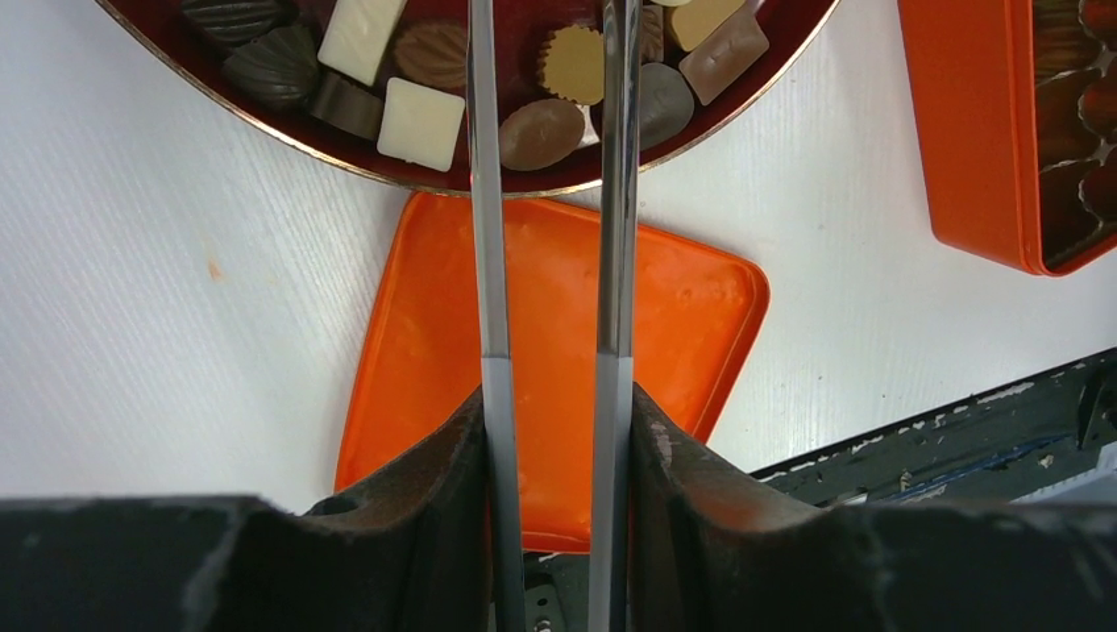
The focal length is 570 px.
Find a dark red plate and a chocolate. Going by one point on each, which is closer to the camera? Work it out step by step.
Dark red plate: at (370, 165), depth: about 20.1 cm
Chocolate: at (734, 45), depth: about 22.5 cm
Comparison: 20.1 < 22.5
Answer: dark red plate
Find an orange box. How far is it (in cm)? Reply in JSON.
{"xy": [999, 217], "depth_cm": 26.5}
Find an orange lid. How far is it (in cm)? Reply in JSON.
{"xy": [700, 286], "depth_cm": 28.6}
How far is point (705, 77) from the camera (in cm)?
22.7
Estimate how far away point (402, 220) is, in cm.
23.3
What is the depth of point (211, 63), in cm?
18.1
